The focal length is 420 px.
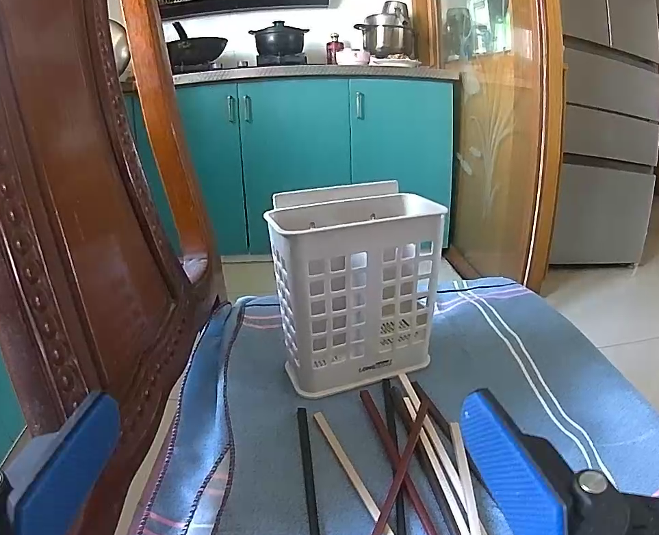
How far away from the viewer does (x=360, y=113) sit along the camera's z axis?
1.54 meters

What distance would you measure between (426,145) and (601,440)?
1.47 meters

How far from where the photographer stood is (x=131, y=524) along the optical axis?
22.5cm

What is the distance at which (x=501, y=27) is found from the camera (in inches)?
43.84

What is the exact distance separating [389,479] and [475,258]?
136.3 centimetres

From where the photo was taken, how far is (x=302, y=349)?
348 mm

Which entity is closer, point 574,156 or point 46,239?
point 46,239

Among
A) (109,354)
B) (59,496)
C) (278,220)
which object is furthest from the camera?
(278,220)

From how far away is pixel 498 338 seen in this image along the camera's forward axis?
44.1 centimetres

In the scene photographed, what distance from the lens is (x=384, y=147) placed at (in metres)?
1.59

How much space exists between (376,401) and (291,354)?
0.288 ft

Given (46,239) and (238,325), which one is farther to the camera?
(238,325)

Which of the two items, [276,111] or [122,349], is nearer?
[122,349]

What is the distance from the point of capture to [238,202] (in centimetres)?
162.4

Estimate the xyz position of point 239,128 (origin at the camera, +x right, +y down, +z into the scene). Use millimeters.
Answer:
(-332, -530, 1510)

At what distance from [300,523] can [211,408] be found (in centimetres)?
13.8

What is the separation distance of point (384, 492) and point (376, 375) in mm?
132

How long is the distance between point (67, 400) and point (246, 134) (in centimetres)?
148.1

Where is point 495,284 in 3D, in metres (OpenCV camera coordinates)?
(0.234, 0.023, 0.561)

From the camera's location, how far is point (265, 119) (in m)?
1.51

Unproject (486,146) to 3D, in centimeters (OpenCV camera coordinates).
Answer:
(56.1, -42.3, 137.3)

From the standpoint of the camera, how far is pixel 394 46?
175.2 centimetres

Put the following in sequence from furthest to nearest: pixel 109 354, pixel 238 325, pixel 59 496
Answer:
pixel 238 325 → pixel 109 354 → pixel 59 496
